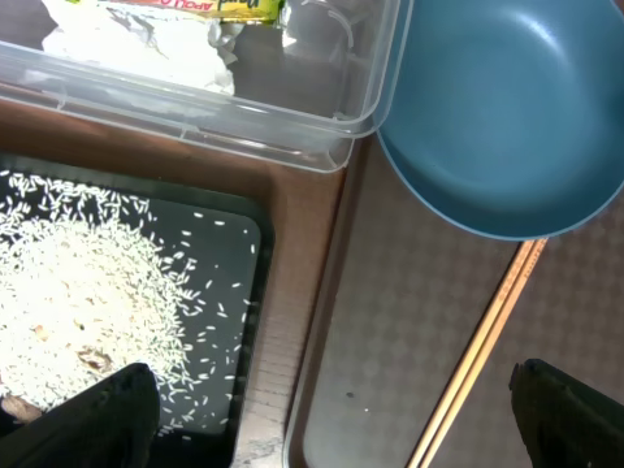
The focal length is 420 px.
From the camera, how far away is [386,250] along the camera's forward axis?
31.7cm

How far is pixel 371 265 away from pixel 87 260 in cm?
20.1

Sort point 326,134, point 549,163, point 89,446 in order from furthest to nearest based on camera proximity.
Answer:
point 549,163, point 326,134, point 89,446

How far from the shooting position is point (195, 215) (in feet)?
1.010

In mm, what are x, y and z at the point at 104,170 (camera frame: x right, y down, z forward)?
(-147, -45, 305)

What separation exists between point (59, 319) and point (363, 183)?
0.771 ft

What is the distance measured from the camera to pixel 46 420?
0.223ft

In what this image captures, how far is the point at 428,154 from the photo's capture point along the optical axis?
0.320 meters

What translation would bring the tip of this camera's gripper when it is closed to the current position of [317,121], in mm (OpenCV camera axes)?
(0, -91, 122)

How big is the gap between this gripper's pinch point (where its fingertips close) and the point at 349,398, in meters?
0.235

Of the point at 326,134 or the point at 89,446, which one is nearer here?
the point at 89,446

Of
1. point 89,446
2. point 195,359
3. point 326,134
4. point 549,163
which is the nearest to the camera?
point 89,446

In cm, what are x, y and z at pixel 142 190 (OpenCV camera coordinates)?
(-12.0, -3.1, 30.5)

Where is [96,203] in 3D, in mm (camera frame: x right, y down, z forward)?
(-151, -21, 302)

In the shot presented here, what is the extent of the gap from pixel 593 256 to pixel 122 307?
36.4cm

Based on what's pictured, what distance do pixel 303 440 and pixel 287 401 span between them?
3.1cm

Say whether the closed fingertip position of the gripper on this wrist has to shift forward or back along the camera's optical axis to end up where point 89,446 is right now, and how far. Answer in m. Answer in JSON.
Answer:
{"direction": "back", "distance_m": 0.023}

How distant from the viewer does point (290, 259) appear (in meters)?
0.313

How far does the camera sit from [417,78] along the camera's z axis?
0.322 m

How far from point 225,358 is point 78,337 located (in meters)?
0.101

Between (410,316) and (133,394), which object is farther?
(410,316)

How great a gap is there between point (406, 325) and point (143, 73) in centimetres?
25.3

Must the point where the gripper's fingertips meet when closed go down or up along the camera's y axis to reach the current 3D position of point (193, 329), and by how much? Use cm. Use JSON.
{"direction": "down", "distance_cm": 3.4}

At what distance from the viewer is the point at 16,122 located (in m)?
0.301

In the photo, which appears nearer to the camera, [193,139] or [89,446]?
[89,446]

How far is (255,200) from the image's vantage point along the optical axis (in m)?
0.312

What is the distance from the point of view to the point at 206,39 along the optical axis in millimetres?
265
